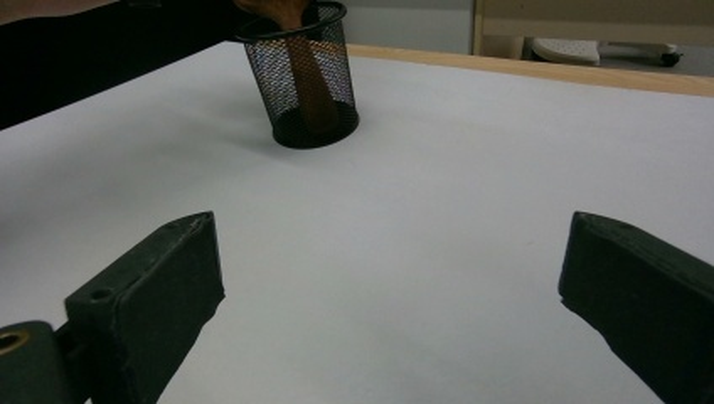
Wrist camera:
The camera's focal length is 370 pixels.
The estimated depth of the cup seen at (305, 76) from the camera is 284 millimeters.
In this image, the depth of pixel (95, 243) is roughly 259 millimeters.
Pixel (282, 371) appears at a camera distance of 168 millimeters.
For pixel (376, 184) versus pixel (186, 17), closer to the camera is pixel (376, 184).
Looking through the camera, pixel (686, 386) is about 64 millimeters away.
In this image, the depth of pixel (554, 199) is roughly 230 millimeters.
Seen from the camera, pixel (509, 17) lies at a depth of 1306 millimeters.
